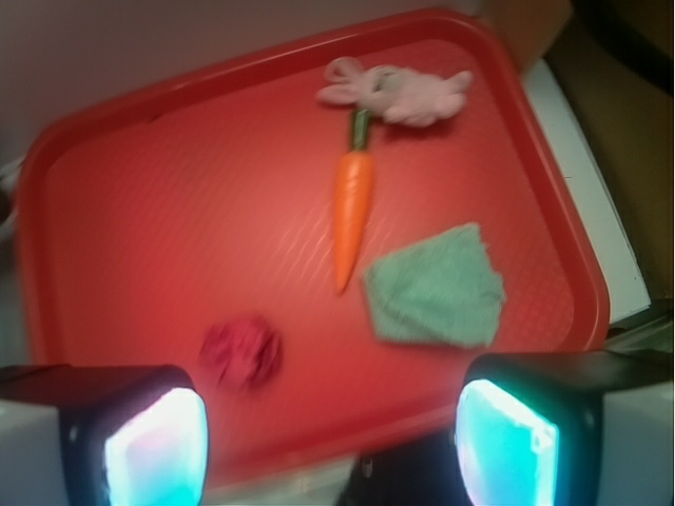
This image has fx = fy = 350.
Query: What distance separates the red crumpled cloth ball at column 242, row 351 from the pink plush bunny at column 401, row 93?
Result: 207 millimeters
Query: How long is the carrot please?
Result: 134 millimeters
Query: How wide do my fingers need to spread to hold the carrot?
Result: 28 millimeters
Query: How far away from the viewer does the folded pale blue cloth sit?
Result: 234 millimeters
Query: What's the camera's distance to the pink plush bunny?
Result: 244 millimeters
